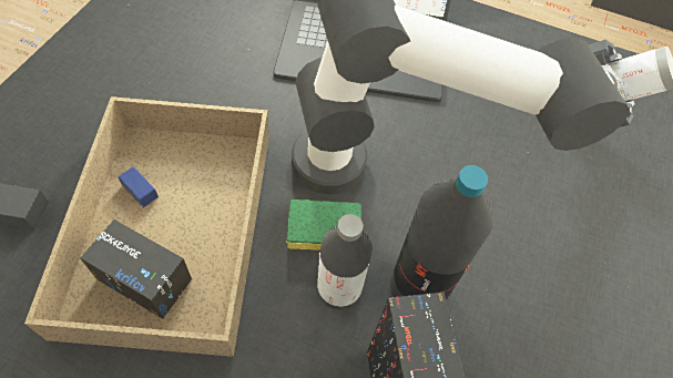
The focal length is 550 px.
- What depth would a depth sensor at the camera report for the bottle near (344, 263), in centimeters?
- Close to 69.3 centimetres.
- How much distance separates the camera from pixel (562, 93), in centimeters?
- Its depth is about 66.1 centimetres.
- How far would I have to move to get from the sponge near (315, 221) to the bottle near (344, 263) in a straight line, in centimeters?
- ~17.9 centimetres
